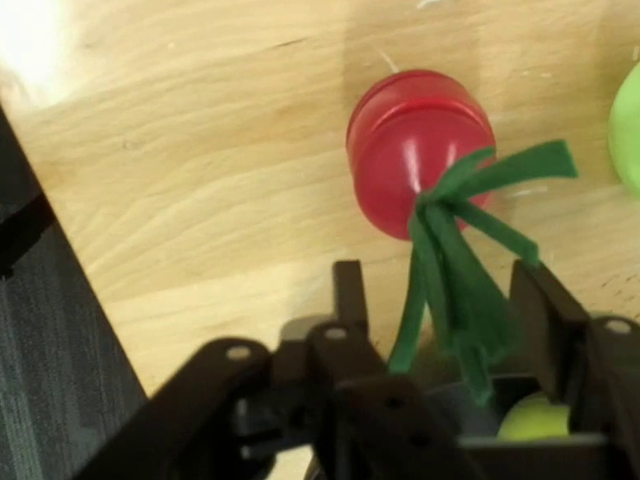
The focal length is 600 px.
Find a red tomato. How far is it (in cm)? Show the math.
Position in the image: (420, 125)
Edge pixels: (357, 198), (460, 85)
Apparent size = √((460 − 357)² + (198 − 85)²) = 153 px
Actual size ≈ 5.1 cm
Distance = focal length × actual size / apparent size = 600 × 5.1 / 153 = 20.0 cm
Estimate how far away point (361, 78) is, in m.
0.217
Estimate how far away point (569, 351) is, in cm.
12.9
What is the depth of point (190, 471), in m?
0.094
